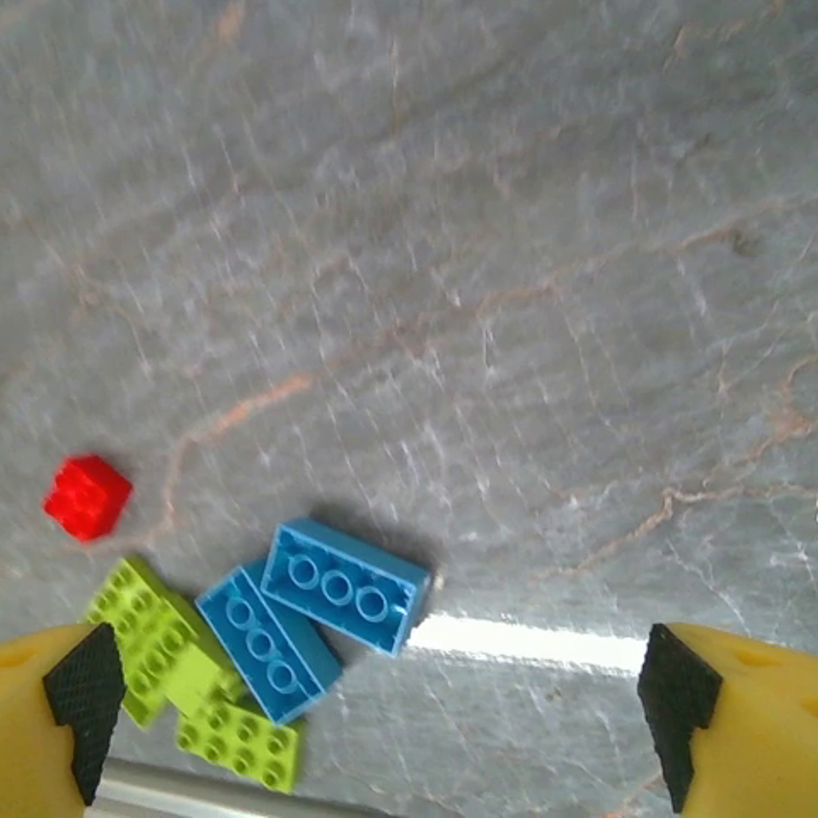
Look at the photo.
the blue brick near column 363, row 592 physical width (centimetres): 3.6
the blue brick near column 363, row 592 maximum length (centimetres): 6.6
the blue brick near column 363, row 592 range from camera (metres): 0.265
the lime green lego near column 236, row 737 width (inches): 1.2
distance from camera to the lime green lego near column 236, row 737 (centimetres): 30.4
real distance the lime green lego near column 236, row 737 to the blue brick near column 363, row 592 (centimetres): 10.5
